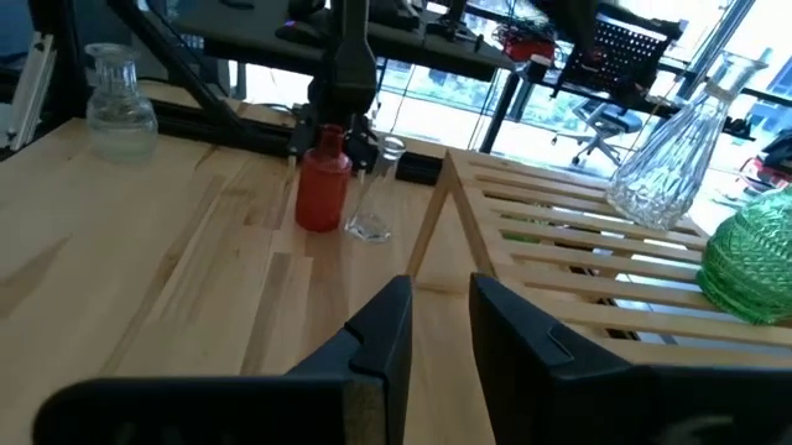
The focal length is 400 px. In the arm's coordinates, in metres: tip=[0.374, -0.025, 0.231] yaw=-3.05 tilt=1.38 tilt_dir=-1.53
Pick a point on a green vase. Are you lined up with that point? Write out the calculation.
Green vase: at (746, 265)
Going straight down, the gripper lands: below the picture
Gap right in the picture ≈ 0.227 m
Gap up in the picture ≈ 0.121 m
Picture right, in the arm's axes = (cos(yaw), sin(yaw)) = (cos(-3.05), sin(-3.05)) = (-0.996, -0.091)
Picture up, in the arm's axes = (-sin(yaw), cos(yaw)) = (0.091, -0.996)
Move = gap right × picture right + gap up × picture up = 0.227 × (-0.996, -0.091) + 0.121 × (0.091, -0.996) = (-0.215, -0.141) m
New position = tip + move = (0.374, -0.025) + (-0.215, -0.141) = (0.159, -0.166) m
Length of the move = √((-0.215)² + (-0.141)²) = 0.257 m
Lined up (within 0.02 m)? 0.257 ≥ 0.02, so no
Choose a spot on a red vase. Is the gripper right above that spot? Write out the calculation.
Red vase: at (326, 168)
Going straight down, the gripper lands: below the picture
Gap right in the picture ≈ -0.066 m
Gap up in the picture ≈ 0.344 m
Picture right, in the arm's axes = (cos(yaw), sin(yaw)) = (cos(-3.05), sin(-3.05)) = (-0.996, -0.091)
Picture up, in the arm's axes = (-sin(yaw), cos(yaw)) = (0.091, -0.996)
Move = gap right × picture right + gap up × picture up = -0.066 × (-0.996, -0.091) + 0.344 × (0.091, -0.996) = (0.097, -0.337) m
New position = tip + move = (0.374, -0.025) + (0.097, -0.337) = (0.471, -0.362) m
Length of the move = √(0.097² + (-0.337)²) = 0.351 m
Lined up (within 0.02 m)? 0.351 ≥ 0.02, so no
